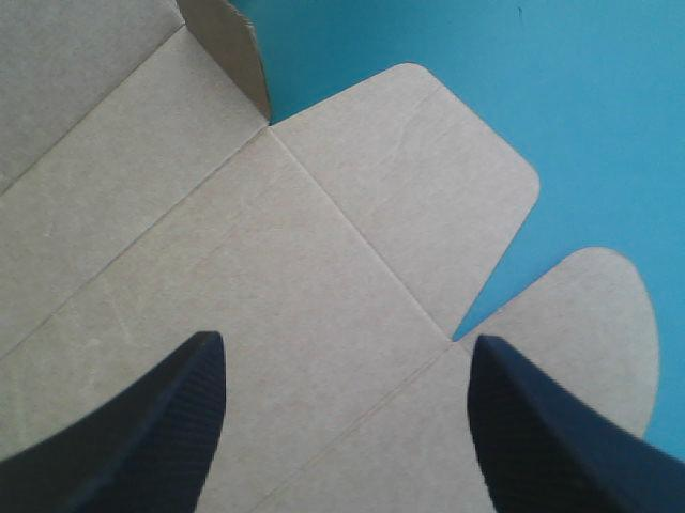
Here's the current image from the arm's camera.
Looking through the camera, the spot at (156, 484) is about 83 millimetres away.
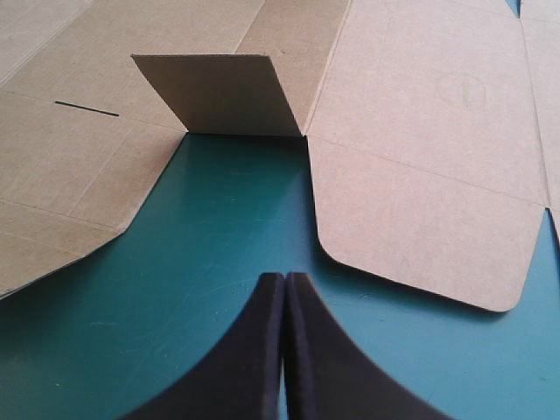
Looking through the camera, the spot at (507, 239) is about 296 millimetres away.
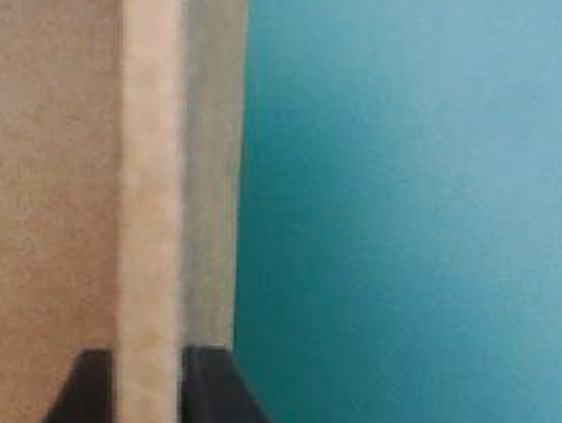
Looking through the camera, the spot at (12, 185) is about 174 millimetres away.
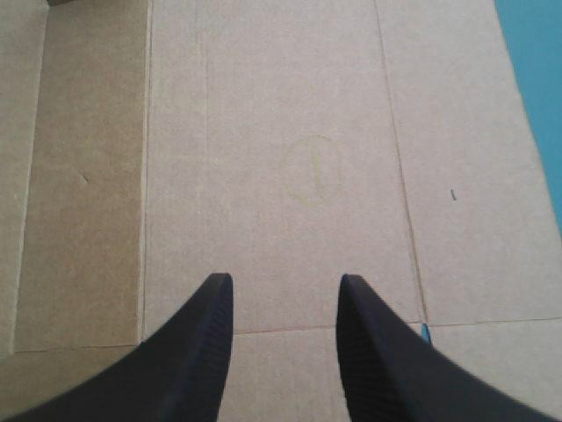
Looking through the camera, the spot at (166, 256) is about 309 millimetres away.
